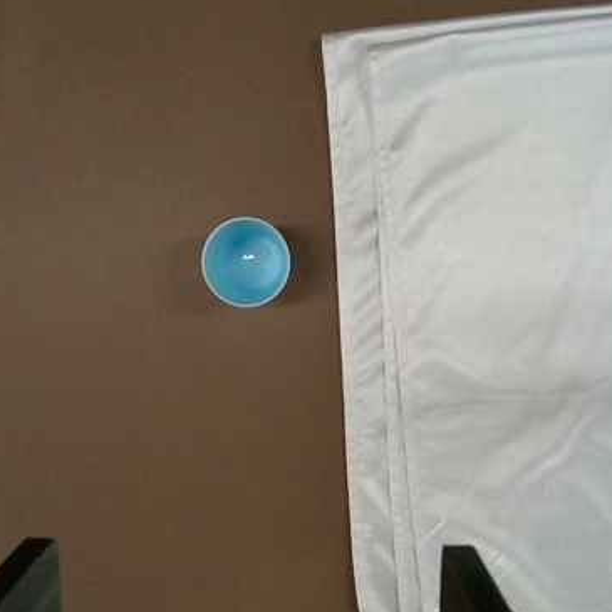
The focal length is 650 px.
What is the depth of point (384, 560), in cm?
66.3
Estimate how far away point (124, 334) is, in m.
0.65
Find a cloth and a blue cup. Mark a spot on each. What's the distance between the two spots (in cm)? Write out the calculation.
Cloth: at (579, 191), depth ≈ 61.8 cm
Blue cup: at (247, 255), depth ≈ 63.2 cm
Difference in the image plane ≈ 32.3 cm
Depth difference = 63.2 - 61.8 = 1.4 cm
Distance = √(difference in the image plane² + depth difference²) = √(32.3² + 1.4²) = 32.3 cm
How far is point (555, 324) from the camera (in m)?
0.63
